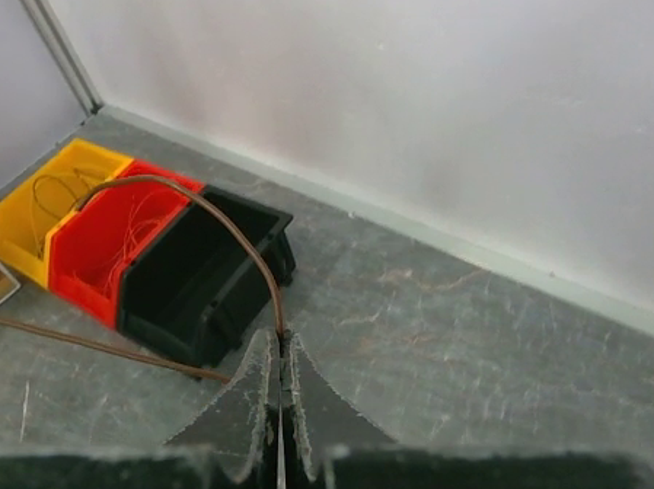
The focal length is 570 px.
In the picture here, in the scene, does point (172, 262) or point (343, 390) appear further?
point (172, 262)

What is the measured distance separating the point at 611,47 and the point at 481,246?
0.248 meters

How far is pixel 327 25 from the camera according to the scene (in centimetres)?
54.8

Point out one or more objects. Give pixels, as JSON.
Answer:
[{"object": "strand", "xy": [15, 323]}, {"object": "cable", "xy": [248, 239]}]

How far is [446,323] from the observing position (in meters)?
0.548

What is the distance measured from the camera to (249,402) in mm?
95

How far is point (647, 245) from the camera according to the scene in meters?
0.494

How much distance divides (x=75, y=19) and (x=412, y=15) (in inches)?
23.22

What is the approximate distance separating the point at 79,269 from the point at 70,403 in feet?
0.544

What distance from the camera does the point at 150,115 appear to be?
898 mm

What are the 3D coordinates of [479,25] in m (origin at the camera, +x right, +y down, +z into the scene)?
(0.116, -0.167, 0.452)

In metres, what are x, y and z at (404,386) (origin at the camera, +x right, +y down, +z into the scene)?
(0.069, 0.128, 0.512)

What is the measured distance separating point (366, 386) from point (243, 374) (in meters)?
0.423

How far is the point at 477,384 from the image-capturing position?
50.2 centimetres

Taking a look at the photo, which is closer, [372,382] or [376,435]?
[376,435]

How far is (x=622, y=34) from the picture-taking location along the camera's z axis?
394mm

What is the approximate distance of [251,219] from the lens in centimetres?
60.5

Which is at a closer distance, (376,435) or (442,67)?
(376,435)
